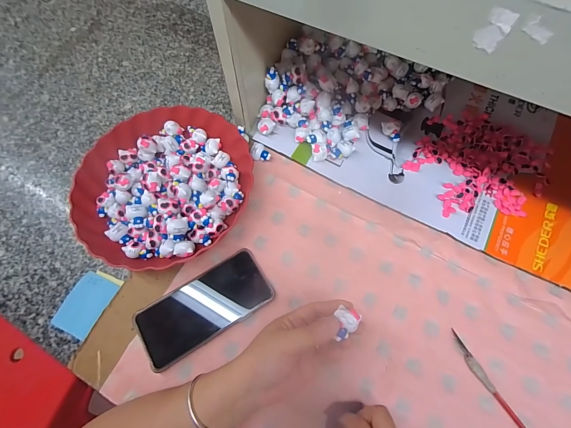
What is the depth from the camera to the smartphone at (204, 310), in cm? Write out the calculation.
Opposite edges: (143, 345), (262, 272)
Physical size across the line of sight ≈ 18.0 cm
Apparent size = √((262 - 143)² + (345 - 272)²) = 140 px
Focal length ≈ 290 px
Distance = focal length × physical size / apparent size = 290 × 18.0 / 140 = 37.3 cm
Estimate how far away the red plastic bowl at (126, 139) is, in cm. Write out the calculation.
Opposite edges: (71, 187), (252, 187)
Physical size across the line of sight ≈ 26.0 cm
Apparent size = 252 - 71 = 181 px
Distance = focal length × physical size / apparent size = 290 × 26.0 / 181 = 41.7 cm
